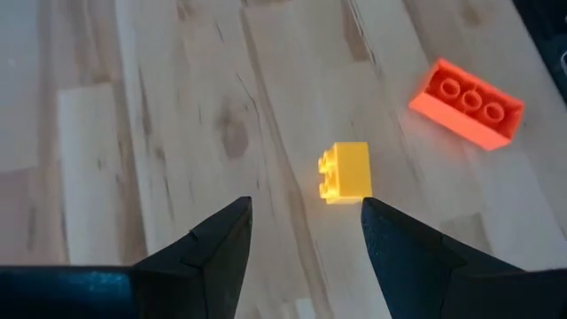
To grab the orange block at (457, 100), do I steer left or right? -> Right.
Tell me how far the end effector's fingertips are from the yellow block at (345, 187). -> 5.2 centimetres.
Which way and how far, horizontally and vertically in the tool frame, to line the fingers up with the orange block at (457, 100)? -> Right: 10.3 centimetres and up: 2.9 centimetres.
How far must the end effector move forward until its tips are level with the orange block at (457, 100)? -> 9.5 centimetres.
